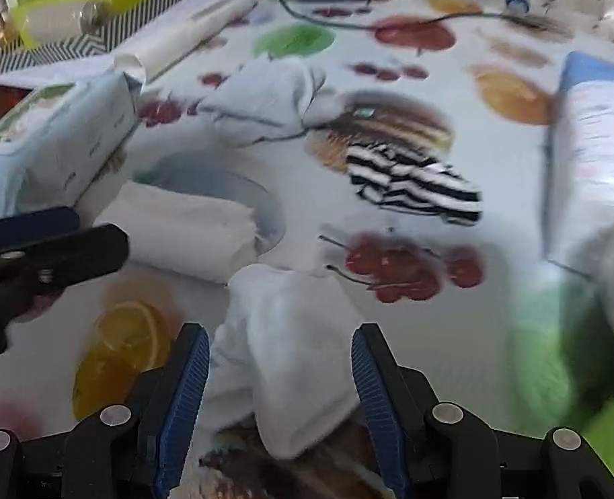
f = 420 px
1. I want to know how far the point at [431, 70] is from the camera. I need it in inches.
12.4 inches.
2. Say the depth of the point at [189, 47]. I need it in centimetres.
Around 39.0 centimetres.
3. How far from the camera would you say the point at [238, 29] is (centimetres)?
I'd estimate 42.5 centimetres.
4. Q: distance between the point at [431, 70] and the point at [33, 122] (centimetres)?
Straight line: 31.3 centimetres.
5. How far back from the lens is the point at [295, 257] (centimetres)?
It's about 21.4 centimetres away.
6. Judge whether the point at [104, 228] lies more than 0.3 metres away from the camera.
no
